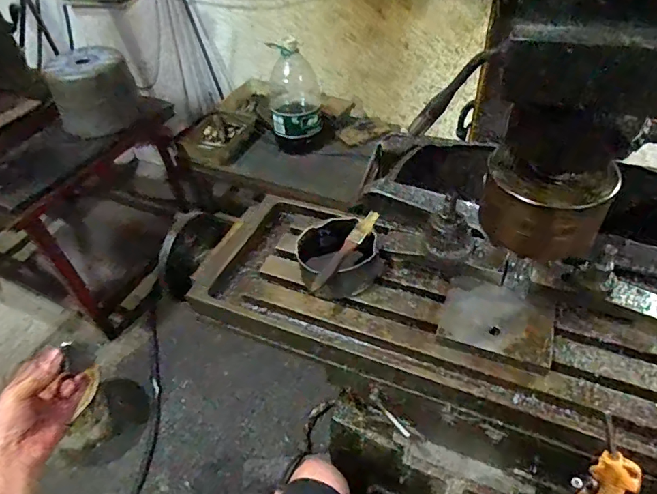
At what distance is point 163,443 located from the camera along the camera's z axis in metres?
1.367

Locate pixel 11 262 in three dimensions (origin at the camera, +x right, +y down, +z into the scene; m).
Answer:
(-1.444, 0.070, 2.050)

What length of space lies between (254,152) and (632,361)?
1370 mm

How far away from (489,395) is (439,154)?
472 mm

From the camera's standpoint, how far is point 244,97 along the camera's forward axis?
1910mm

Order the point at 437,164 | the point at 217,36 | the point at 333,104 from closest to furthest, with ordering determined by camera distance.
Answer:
the point at 437,164 < the point at 333,104 < the point at 217,36

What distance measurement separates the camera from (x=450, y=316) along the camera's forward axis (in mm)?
553

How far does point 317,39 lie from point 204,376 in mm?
1338

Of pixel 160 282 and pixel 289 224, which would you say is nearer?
pixel 289 224

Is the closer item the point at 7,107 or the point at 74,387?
the point at 74,387

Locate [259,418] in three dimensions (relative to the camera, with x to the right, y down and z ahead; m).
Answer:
(-0.214, 0.531, 1.395)

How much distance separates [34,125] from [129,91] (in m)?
0.297

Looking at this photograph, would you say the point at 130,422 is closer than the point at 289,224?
No

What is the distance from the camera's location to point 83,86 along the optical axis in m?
1.331

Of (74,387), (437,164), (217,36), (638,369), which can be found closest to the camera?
(74,387)

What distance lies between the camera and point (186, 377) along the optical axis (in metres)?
1.526

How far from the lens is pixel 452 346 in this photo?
53.9cm

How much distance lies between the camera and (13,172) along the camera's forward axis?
1.339m

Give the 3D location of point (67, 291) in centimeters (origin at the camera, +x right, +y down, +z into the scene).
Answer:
(-103.5, 17.7, 178.3)

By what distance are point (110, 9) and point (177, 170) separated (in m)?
0.743

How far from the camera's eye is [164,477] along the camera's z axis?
1.305 m

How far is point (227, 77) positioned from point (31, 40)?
2.940 feet

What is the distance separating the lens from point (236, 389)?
1507 mm
